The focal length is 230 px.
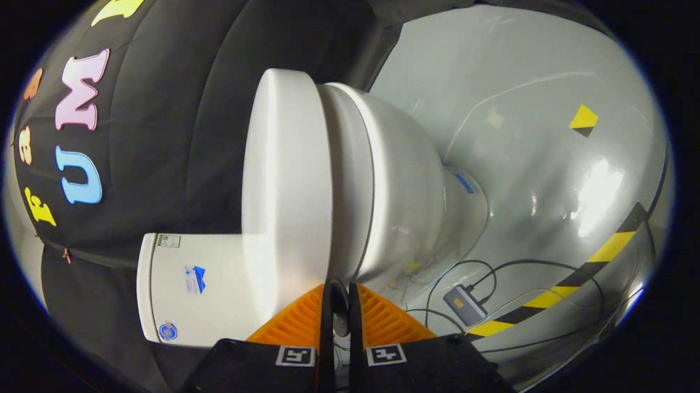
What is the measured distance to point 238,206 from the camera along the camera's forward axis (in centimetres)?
91.1

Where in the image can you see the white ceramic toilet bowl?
(398, 189)

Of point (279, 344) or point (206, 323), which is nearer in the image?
point (279, 344)

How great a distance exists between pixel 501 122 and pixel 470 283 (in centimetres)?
38.8

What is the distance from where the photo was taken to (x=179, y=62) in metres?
0.439

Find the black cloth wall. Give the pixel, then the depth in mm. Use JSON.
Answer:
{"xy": [180, 70], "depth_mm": 459}

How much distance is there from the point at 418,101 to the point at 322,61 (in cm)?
39.1

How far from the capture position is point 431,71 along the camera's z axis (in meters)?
0.519

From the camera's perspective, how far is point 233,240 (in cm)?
48.4

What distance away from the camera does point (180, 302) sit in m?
0.320

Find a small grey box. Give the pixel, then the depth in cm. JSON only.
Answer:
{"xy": [464, 302], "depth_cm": 40.2}

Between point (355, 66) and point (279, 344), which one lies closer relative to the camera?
point (279, 344)

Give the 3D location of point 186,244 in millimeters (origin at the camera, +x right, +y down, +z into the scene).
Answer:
(-384, 135, 435)

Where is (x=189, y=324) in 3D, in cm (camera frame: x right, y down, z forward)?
(-30.7, 29.0, 29.2)

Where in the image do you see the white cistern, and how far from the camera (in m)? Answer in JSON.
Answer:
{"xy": [202, 287], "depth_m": 0.366}

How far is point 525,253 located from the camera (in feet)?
1.061

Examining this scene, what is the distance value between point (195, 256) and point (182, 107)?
1.775 ft

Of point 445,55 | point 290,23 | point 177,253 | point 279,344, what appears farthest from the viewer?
point 290,23

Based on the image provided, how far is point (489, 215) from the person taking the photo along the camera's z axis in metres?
0.399

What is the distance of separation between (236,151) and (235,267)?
51.8 centimetres

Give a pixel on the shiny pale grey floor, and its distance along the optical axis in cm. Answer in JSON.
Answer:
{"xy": [517, 104], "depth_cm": 33.5}

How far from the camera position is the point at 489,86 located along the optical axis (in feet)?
1.266

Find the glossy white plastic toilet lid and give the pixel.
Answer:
[286, 176]
